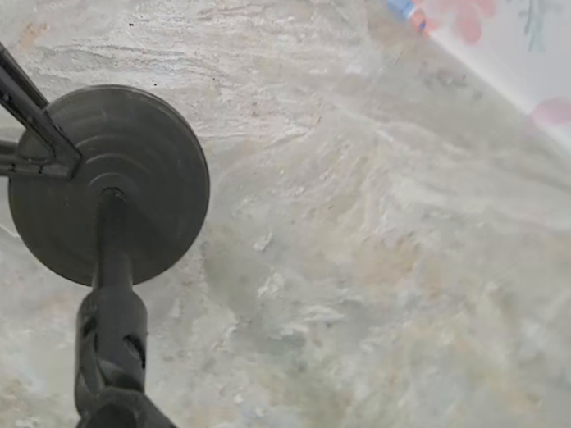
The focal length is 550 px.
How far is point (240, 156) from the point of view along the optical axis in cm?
50.7

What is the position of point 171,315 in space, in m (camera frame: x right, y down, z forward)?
(-0.088, 0.069, 0.409)

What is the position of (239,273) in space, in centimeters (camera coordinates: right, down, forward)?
(-4.0, 4.3, 44.2)

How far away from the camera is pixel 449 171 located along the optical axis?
0.561 meters

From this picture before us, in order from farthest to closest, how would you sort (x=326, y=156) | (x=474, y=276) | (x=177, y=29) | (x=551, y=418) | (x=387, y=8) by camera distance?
(x=387, y=8), (x=177, y=29), (x=326, y=156), (x=474, y=276), (x=551, y=418)

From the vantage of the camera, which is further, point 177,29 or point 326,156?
point 177,29

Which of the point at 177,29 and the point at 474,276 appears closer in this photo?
the point at 474,276

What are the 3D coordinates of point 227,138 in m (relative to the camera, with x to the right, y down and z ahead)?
(-0.059, -0.068, 0.515)

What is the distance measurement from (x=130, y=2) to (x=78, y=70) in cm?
12.0

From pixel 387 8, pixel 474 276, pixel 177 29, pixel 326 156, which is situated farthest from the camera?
pixel 387 8

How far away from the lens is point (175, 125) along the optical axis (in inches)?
11.64

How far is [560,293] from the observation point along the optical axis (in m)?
0.510

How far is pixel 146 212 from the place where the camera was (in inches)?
11.87

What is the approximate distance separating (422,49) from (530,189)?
0.199 m

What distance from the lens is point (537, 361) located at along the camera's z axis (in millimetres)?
468

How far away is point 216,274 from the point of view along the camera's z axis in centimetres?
43.6

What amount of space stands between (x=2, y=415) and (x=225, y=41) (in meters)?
0.402

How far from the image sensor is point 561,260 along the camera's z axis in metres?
0.531

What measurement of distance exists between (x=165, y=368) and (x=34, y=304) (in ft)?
0.343

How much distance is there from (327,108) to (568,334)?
0.924 feet

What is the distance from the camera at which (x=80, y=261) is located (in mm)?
301

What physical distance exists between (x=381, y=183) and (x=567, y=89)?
0.233 m

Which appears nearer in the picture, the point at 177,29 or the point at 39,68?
the point at 39,68
